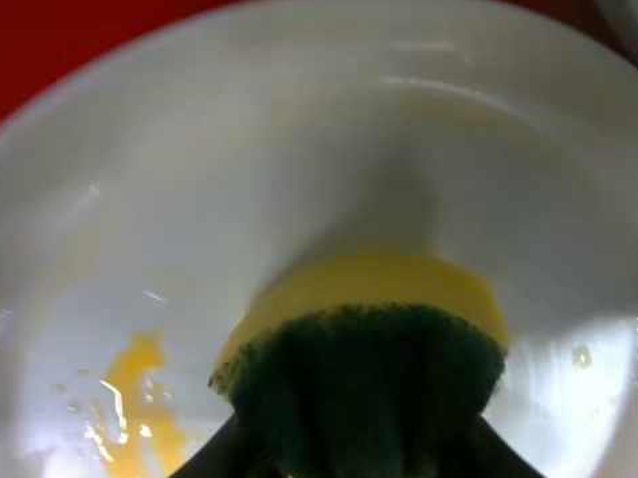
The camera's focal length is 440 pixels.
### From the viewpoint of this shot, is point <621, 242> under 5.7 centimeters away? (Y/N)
N

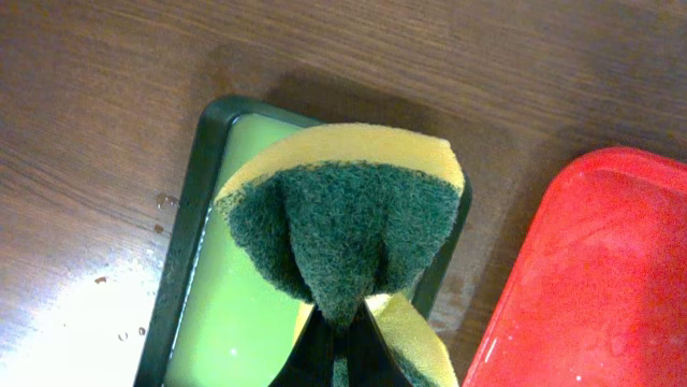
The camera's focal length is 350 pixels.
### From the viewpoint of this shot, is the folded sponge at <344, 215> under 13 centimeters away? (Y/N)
Y

